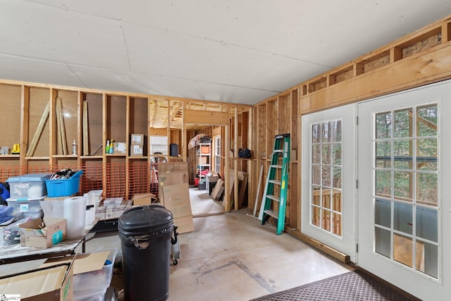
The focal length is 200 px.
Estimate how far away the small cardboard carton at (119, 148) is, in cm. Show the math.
Endpoints: (113, 148), (126, 148)
Physical size ~ 28.1 cm
Size in pixels = 126 - 113 = 13 px
Distance = focal length * physical size / size in pixels = 200 * 28.1 / 13 = 432.3 cm
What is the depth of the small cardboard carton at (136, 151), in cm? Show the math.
Endpoints: (129, 150), (143, 150)
Physical size ~ 29.1 cm
Size in pixels = 143 - 129 = 14 px
Distance = focal length * physical size / size in pixels = 200 * 29.1 / 14 = 415.7 cm
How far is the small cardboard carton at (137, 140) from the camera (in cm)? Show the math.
Endpoints: (130, 139), (143, 139)
Physical size ~ 28.7 cm
Size in pixels = 143 - 130 = 13 px
Distance = focal length * physical size / size in pixels = 200 * 28.7 / 13 = 441.5 cm
